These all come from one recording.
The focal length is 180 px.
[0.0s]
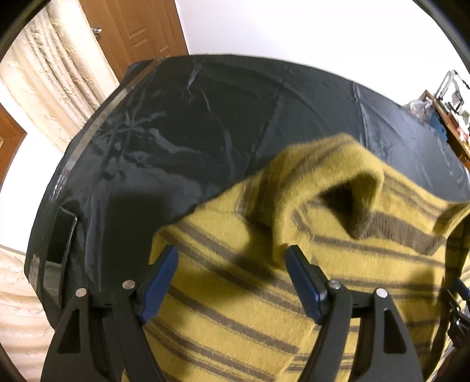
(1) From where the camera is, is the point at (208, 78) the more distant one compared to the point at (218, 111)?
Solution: yes
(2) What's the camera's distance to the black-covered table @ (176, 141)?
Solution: 22.3 centimetres
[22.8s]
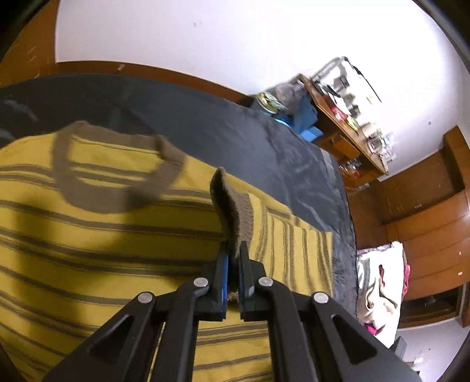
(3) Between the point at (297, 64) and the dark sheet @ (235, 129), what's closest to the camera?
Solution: the dark sheet @ (235, 129)
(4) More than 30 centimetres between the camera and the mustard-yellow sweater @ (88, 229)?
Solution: no
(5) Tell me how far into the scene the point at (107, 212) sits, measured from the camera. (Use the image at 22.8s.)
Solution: 17.5 centimetres
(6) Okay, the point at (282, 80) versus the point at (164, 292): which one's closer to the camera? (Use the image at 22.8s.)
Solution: the point at (164, 292)
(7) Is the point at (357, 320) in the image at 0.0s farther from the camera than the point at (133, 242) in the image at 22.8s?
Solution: no
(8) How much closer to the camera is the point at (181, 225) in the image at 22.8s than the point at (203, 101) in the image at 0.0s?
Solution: 3.8 centimetres
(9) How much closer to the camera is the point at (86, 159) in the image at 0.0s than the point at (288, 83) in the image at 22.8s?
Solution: 104.9 centimetres
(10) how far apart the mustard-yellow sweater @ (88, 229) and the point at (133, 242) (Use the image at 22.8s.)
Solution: 5.9 centimetres
